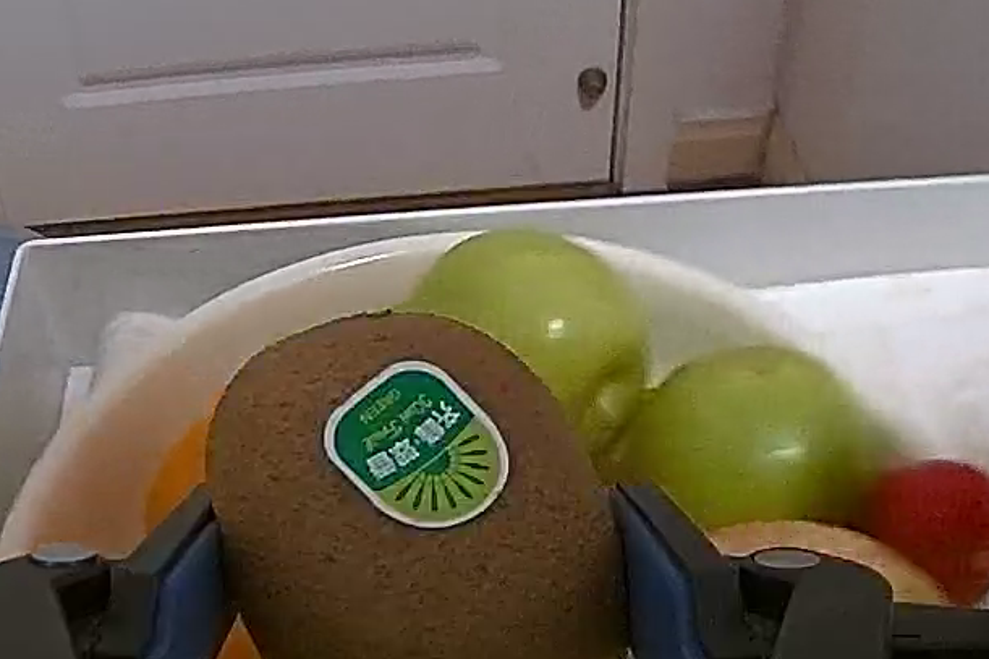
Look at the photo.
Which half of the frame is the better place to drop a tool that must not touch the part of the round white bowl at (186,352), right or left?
Right.
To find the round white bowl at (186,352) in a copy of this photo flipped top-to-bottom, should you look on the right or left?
Left.
